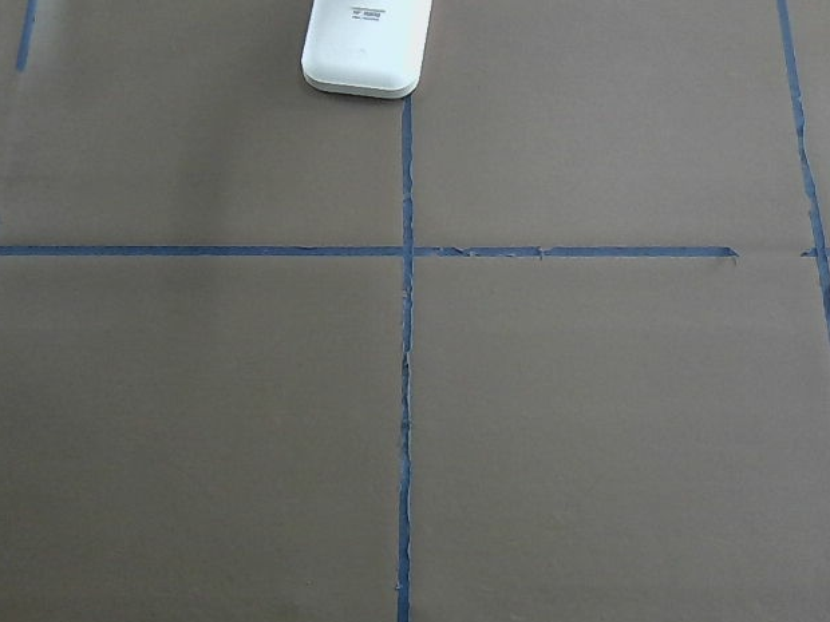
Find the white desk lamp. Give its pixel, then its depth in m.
(366, 35), 0.963 m
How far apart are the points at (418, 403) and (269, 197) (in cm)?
26.0
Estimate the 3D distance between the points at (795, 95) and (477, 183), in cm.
34.9
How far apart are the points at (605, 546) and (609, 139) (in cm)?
41.0
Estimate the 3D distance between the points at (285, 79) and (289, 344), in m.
0.30
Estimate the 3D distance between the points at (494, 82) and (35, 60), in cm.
47.8
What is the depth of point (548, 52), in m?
0.98
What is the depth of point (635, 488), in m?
0.82
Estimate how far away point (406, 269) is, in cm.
89.0
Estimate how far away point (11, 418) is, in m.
0.83
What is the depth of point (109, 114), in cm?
94.4
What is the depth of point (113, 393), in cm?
84.7
